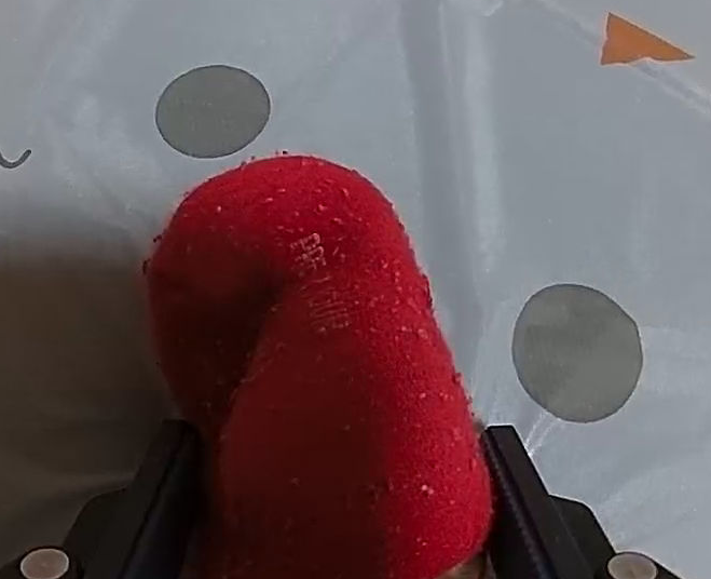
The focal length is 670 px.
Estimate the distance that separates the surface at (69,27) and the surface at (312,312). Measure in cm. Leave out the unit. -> 11.2
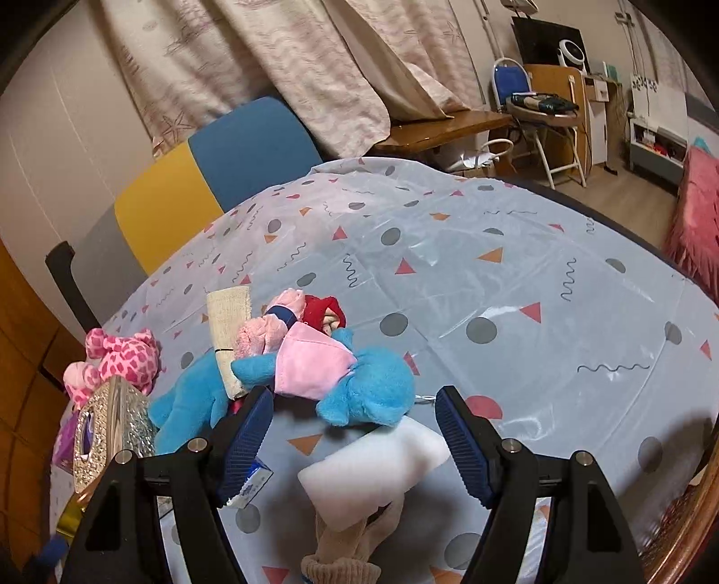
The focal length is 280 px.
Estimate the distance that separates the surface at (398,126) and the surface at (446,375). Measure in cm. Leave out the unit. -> 101.8
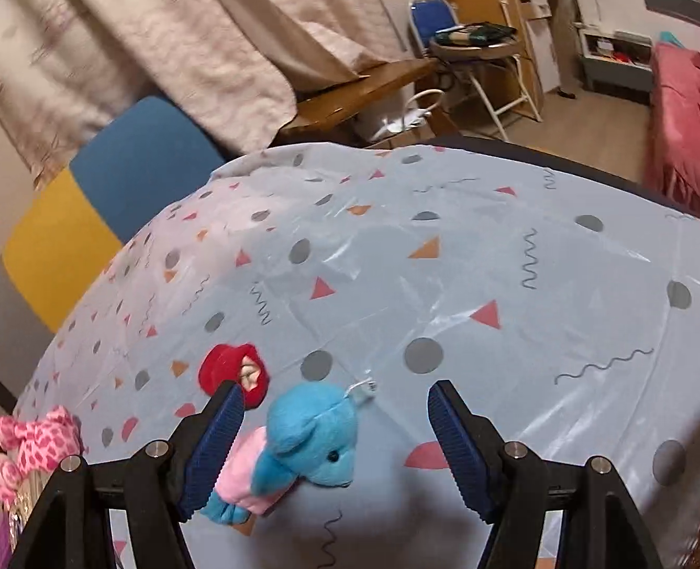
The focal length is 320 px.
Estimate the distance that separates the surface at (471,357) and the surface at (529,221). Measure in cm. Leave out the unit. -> 15.6
